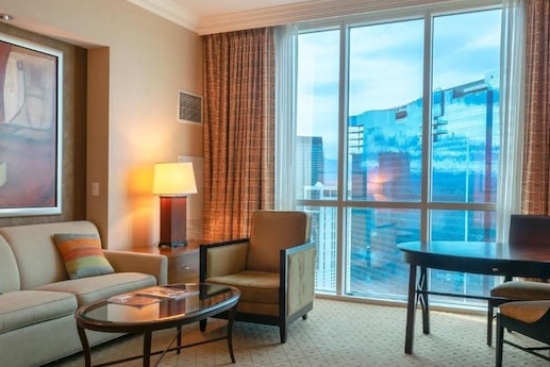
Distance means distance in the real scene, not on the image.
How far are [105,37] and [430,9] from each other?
9.76ft

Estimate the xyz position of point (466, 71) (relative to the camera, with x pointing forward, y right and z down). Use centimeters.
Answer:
(454, 178, -104)

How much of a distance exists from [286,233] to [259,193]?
1.10m

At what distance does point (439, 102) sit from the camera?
183 inches

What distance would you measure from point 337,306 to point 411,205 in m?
1.21

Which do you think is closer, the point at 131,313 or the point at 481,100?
the point at 131,313

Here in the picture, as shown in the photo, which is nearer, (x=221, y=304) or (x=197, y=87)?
(x=221, y=304)

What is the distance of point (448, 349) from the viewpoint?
343 cm

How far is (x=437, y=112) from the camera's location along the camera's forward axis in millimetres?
4659

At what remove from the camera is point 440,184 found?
461 cm

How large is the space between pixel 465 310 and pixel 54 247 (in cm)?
357

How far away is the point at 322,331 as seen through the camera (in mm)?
3873

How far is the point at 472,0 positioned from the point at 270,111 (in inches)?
85.7

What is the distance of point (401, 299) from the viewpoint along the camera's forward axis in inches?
187

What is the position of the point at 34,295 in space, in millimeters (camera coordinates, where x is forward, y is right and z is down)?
(3053, -1514, 704)

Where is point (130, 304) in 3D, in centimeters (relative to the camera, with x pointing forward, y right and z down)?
(277, -83, 69)

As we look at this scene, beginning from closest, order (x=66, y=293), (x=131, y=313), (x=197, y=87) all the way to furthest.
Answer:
(x=131, y=313) → (x=66, y=293) → (x=197, y=87)

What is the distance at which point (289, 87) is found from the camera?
517 centimetres

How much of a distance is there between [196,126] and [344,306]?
99.0 inches

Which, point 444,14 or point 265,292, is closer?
point 265,292

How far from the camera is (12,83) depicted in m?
3.74

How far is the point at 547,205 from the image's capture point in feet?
13.4

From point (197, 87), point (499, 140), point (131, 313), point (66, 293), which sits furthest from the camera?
point (197, 87)
